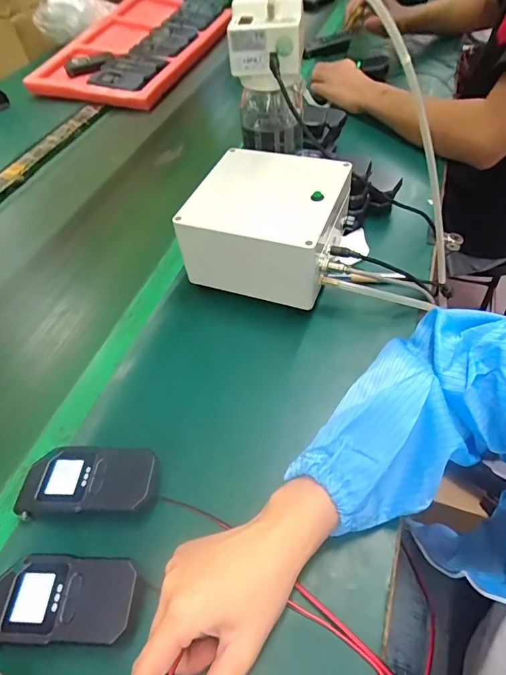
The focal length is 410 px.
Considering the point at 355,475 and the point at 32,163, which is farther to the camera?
the point at 32,163

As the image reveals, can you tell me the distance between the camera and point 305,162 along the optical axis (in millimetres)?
481

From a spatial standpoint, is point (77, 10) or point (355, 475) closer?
point (355, 475)

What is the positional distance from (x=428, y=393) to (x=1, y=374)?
78.0 centimetres

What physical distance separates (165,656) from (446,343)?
29.6cm

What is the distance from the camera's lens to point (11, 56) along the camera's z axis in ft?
3.380

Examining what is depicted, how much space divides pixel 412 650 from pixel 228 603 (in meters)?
0.304

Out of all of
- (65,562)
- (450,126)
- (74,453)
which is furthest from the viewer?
(450,126)

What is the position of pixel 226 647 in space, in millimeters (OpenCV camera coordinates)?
(-17, 195, 260)

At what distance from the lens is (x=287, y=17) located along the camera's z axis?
17.69 inches

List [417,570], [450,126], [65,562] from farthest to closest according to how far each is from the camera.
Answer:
[450,126] > [417,570] > [65,562]

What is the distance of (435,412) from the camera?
30.5cm

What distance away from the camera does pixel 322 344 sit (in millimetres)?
483

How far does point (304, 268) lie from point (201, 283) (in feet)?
0.443

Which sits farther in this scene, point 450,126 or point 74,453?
point 450,126

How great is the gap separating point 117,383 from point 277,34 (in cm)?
41.8

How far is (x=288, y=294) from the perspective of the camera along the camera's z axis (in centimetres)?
45.6

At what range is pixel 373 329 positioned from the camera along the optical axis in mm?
475

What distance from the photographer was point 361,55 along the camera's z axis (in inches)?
34.99

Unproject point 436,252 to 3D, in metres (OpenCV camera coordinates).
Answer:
(0.238, -0.111, 0.536)

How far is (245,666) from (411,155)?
68.1 cm

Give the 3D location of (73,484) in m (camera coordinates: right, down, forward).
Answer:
(-0.155, 0.127, 0.357)

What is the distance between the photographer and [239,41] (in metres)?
0.462
